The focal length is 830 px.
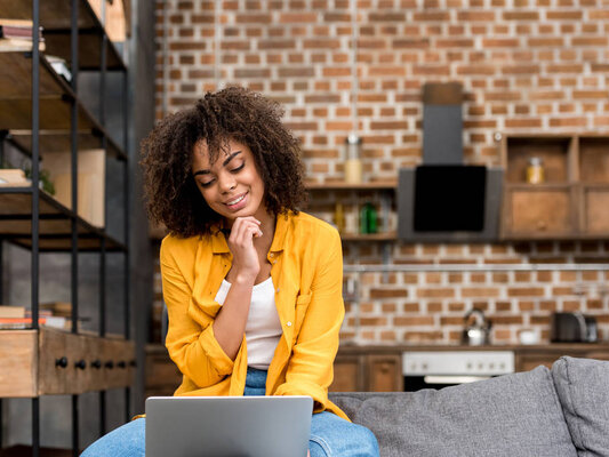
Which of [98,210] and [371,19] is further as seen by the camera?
[371,19]

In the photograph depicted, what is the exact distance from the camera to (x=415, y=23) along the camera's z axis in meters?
5.40

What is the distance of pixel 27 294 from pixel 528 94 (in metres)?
3.31

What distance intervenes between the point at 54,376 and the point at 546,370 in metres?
1.70

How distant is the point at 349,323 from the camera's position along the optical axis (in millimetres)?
5243

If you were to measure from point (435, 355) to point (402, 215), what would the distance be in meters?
0.92

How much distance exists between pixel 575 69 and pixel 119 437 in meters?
4.50

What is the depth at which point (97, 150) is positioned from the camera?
380cm

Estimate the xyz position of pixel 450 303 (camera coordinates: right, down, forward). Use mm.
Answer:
(930, 476, 5242)

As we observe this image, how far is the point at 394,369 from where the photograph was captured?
4685mm

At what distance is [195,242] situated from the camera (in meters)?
2.04

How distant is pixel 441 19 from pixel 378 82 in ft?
1.92

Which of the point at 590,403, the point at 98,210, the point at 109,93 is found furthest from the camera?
the point at 109,93

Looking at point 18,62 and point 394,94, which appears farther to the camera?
point 394,94

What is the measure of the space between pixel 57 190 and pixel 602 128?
349 centimetres

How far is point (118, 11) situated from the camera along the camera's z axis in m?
4.33

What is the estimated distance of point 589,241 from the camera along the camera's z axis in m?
5.25

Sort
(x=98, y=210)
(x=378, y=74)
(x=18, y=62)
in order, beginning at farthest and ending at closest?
(x=378, y=74), (x=98, y=210), (x=18, y=62)

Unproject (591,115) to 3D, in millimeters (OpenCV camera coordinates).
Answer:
(1856, -728, 5324)

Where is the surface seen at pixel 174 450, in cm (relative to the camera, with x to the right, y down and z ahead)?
(-24, 41, 152)

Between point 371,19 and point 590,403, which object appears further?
point 371,19

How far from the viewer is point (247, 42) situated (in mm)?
5435

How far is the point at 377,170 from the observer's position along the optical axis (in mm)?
5342
